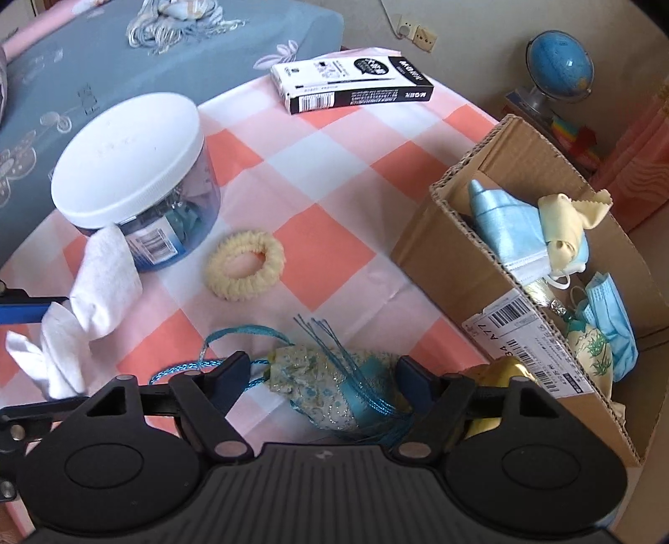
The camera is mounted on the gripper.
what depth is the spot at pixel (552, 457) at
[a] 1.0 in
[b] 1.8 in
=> b
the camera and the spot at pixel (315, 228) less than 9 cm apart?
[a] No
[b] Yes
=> a
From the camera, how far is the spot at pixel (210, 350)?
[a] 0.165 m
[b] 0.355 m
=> a
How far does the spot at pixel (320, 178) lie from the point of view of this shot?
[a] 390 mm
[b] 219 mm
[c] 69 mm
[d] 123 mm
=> b
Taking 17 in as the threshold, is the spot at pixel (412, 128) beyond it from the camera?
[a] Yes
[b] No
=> b
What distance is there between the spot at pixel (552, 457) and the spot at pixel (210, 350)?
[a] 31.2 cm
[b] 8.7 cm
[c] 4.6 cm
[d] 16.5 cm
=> d
